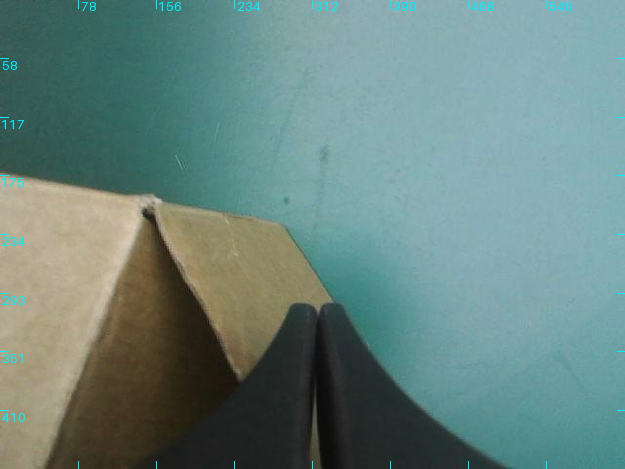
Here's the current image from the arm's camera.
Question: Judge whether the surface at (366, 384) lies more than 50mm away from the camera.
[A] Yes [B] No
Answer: A

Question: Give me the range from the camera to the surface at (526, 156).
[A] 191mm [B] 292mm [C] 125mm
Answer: B

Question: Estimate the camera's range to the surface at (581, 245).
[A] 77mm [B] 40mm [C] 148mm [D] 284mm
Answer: D

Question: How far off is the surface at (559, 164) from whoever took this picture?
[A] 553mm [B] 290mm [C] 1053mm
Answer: B

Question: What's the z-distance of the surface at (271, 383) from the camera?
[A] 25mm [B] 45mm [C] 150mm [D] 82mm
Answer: D

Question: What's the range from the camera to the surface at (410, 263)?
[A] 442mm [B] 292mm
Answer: B

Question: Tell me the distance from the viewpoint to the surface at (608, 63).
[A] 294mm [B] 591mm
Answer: A

